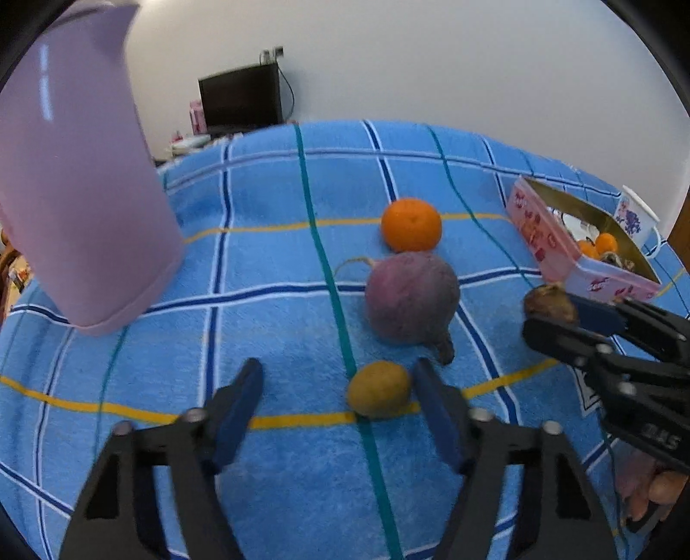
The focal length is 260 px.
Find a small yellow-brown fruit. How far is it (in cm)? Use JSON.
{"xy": [379, 394], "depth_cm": 10.4}
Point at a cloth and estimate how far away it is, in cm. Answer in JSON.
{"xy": [279, 301], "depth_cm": 15.9}
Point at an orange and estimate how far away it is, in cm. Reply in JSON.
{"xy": [412, 224], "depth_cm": 17.4}
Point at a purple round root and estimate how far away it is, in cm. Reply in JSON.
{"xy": [412, 297], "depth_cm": 11.3}
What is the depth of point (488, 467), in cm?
5.0
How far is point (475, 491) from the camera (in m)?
0.043
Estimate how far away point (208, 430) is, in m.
0.065
